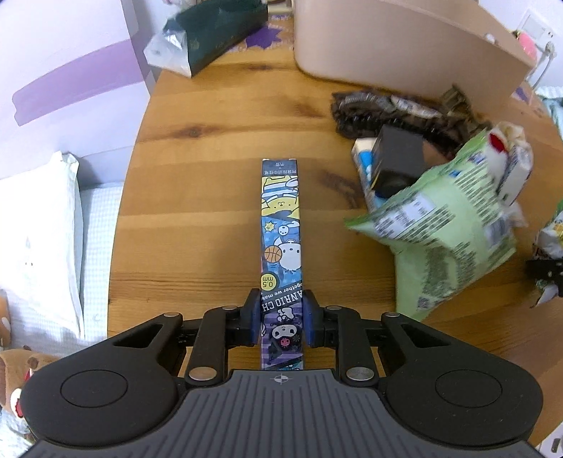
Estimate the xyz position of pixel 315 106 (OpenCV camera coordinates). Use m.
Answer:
(0.035, -0.128, 0.259)

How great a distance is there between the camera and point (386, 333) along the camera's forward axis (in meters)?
0.085

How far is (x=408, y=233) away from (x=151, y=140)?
0.811ft

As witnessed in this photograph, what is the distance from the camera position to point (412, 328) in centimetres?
8.1

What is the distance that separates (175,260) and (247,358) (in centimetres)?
9.6

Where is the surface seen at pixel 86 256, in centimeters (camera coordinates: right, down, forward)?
(-48.7, 6.6, 53.5)

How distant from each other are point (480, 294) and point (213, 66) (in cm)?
38.8

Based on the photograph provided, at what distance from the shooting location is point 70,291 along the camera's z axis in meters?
0.467

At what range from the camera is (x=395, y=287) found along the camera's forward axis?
0.195 metres

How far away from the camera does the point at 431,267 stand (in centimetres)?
15.0

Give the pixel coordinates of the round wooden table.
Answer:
(196, 184)

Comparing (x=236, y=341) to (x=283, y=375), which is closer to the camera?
(x=283, y=375)

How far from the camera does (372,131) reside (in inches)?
8.59

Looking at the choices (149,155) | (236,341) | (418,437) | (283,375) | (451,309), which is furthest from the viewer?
(149,155)

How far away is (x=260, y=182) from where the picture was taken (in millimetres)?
226

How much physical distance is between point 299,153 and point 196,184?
0.097 metres

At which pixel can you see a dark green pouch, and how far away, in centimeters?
[210, 29], 24.3 centimeters

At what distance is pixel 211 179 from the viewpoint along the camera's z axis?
22.6 cm
